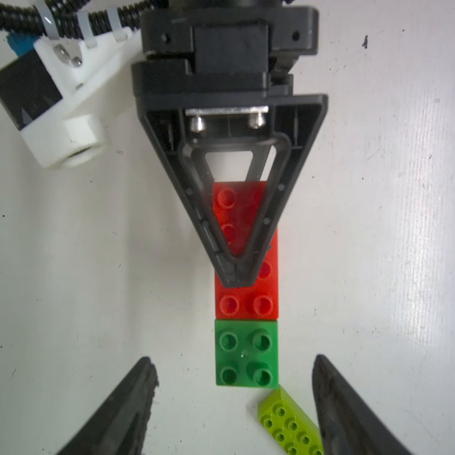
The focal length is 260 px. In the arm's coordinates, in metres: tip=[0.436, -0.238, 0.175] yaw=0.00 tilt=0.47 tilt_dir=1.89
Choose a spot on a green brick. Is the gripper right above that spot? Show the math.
Green brick: at (247, 359)
Going straight down, the gripper lands at: (244, 333)
Offset right in the image ≈ 0.001 m
Offset up in the image ≈ -0.011 m
Image right, in the arm's axes = (cos(yaw), sin(yaw)) = (cos(0.00), sin(0.00)) = (1.000, 0.000)
Image up, in the arm's axes = (-sin(yaw), cos(yaw)) = (0.000, 1.000)
Move = offset right × image right + offset up × image up = 0.001 × (1.000, 0.000) + (-0.011) × (0.000, 1.000) = (0.001, -0.011) m
New position = tip + move = (0.436, -0.238) + (0.001, -0.011) = (0.437, -0.249) m
Distance to move = √(0.001² + (-0.011)²) = 0.011 m
Lined up (within 0.02 m)? 0.011 < 0.02, so yes
